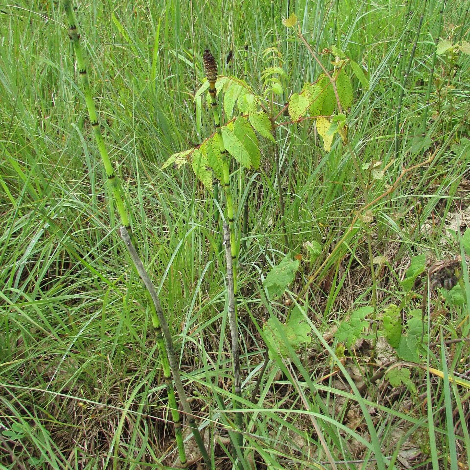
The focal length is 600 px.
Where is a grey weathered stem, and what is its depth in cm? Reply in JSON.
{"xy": [168, 340], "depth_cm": 50.8}
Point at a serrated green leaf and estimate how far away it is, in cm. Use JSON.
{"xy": [290, 333], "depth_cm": 54.1}
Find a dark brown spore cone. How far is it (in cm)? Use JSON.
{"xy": [210, 66], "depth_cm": 44.3}
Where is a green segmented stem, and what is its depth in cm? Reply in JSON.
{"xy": [123, 218], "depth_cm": 46.4}
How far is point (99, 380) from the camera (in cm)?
67.7
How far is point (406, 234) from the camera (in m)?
0.800
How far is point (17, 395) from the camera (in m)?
0.658
